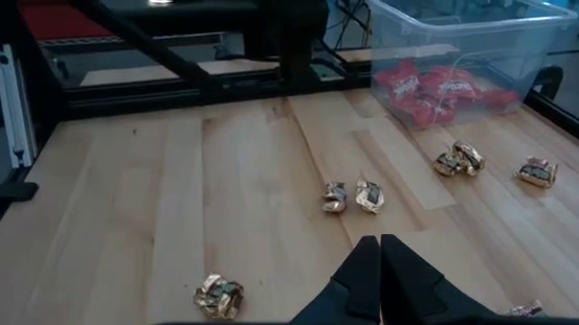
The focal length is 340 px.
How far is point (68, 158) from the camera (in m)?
0.421
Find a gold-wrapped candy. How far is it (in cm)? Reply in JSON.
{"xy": [370, 198], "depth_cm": 36.1}
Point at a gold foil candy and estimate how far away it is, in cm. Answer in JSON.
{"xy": [219, 296], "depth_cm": 26.9}
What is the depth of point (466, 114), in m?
0.517
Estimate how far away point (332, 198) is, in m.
0.361
